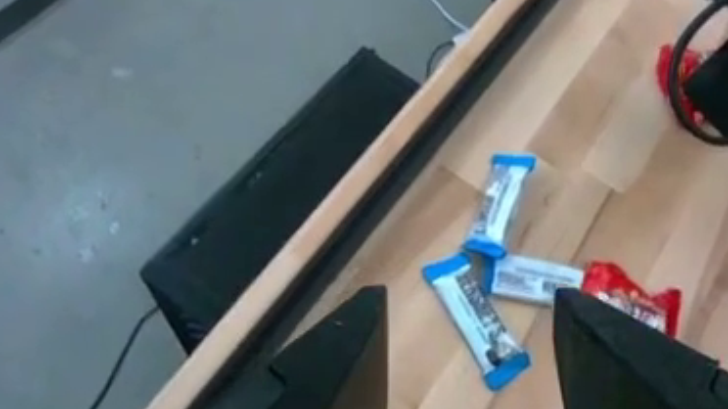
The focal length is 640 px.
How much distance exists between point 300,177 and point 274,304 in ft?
1.46

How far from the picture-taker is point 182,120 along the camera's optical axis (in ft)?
4.71

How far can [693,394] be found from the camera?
0.215 feet

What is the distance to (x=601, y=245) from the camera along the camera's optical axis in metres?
0.47

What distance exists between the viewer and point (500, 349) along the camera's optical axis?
42.0 cm

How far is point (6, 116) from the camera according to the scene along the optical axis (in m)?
1.43

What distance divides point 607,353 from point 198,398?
35.7 centimetres

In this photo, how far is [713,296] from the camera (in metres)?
0.45

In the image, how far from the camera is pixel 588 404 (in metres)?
0.09

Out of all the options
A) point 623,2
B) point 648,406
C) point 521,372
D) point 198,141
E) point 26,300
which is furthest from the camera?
point 198,141

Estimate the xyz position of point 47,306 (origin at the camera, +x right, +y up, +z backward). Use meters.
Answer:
(-0.602, -0.195, -1.261)

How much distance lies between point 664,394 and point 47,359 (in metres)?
1.34

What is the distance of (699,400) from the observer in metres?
0.06

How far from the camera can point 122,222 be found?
1337 millimetres

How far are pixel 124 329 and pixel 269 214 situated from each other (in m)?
0.58

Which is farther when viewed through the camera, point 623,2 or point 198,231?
point 198,231

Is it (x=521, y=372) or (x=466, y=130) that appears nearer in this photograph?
(x=521, y=372)

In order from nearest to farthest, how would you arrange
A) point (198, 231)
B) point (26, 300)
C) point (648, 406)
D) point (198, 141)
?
point (648, 406) < point (198, 231) < point (26, 300) < point (198, 141)

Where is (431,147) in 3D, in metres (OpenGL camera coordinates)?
(0.052, 0.043, -0.477)

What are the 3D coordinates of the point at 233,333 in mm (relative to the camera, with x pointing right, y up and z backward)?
(-83, -83, -418)

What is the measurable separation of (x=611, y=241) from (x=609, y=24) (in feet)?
0.69

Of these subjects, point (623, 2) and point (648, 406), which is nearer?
point (648, 406)

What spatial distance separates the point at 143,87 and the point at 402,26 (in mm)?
623
